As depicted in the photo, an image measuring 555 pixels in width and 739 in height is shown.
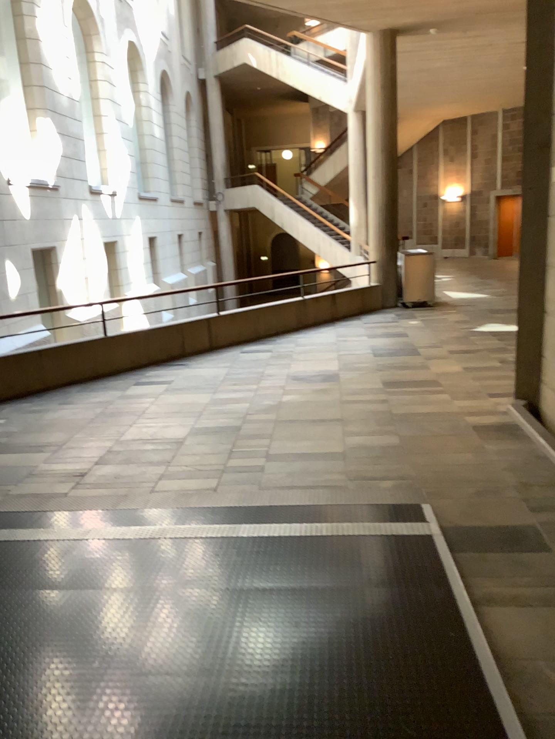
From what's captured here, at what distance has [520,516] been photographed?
3.57m

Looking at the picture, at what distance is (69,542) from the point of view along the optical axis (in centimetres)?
351

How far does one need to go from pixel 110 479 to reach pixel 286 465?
128 centimetres

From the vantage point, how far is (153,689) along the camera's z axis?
87.8 inches

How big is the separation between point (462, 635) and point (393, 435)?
8.26ft

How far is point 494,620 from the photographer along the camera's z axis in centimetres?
268

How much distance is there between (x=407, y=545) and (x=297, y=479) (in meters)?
1.16

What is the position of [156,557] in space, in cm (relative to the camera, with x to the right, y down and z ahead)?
(-64, 105, 327)

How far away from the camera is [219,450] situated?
4.92 metres

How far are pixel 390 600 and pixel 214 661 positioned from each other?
0.83 meters

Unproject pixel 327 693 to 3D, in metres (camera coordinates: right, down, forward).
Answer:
(0.18, 1.18, 2.18)

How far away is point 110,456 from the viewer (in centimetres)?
488

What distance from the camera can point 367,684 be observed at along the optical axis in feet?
7.25

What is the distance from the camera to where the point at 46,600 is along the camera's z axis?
290 centimetres

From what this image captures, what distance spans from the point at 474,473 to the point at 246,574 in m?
1.88

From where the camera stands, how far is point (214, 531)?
11.6 feet

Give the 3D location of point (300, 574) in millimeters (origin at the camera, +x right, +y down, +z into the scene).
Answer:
(120, 1047, 3000)
